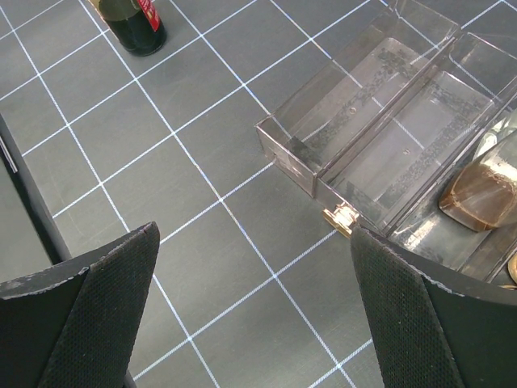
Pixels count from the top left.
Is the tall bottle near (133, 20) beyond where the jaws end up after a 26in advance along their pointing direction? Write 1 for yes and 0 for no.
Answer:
0
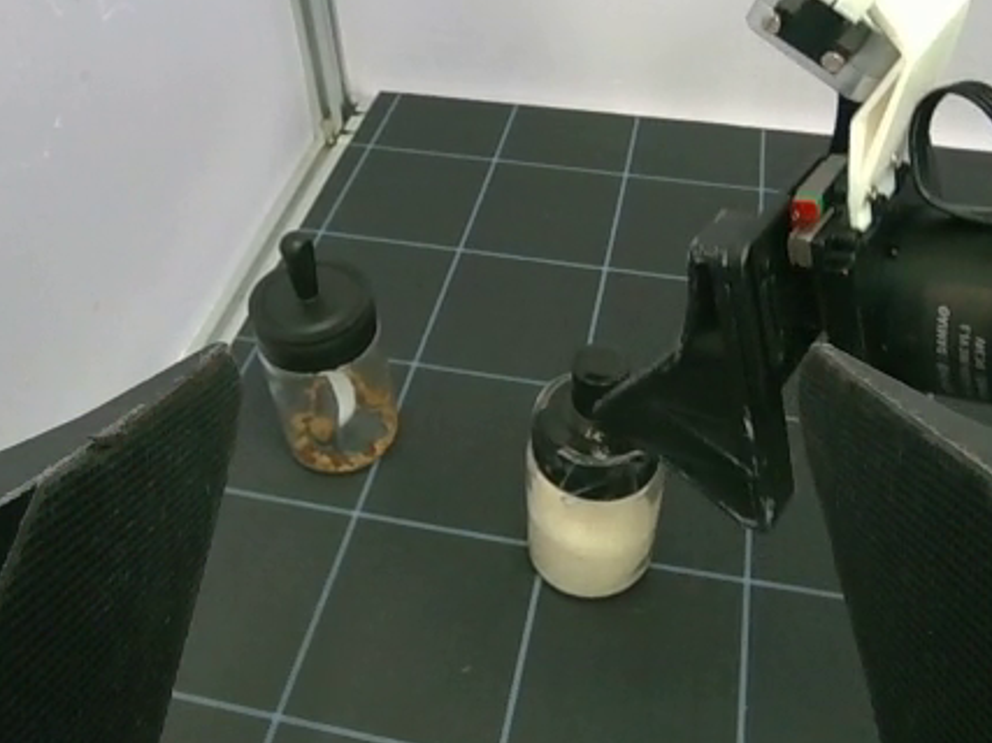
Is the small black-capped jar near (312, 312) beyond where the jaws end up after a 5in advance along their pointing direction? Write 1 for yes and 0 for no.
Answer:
1
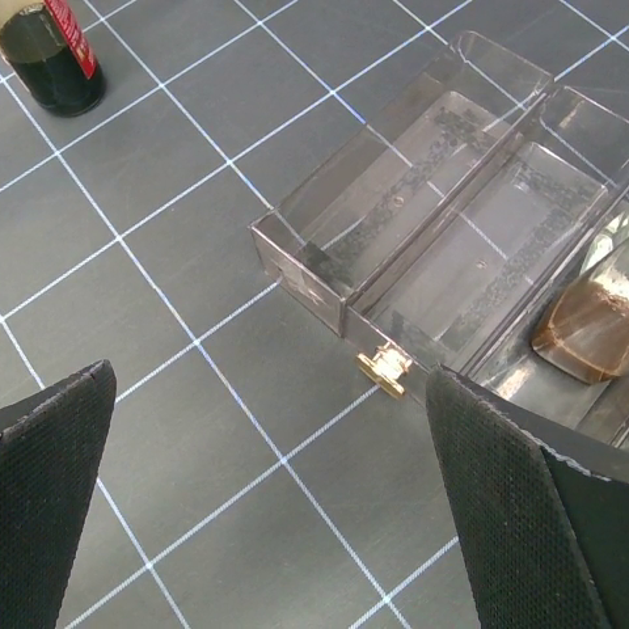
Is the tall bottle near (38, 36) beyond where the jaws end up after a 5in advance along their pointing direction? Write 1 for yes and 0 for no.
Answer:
1
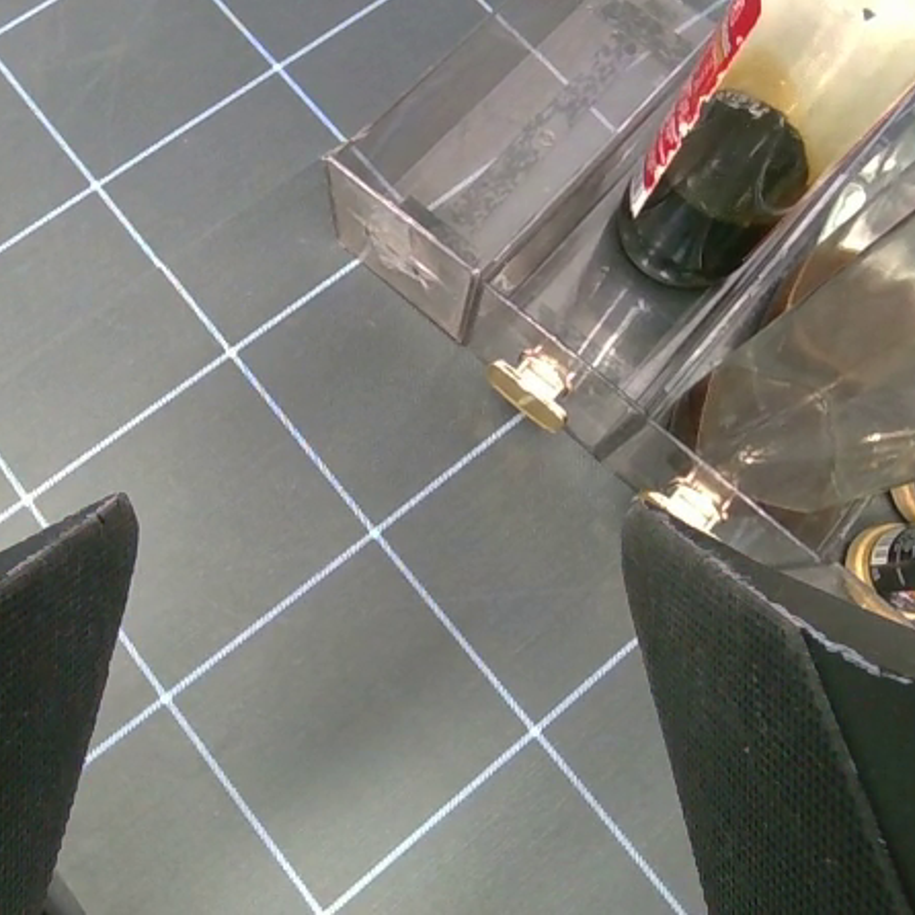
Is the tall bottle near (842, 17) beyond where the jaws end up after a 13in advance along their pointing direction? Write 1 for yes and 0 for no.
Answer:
0
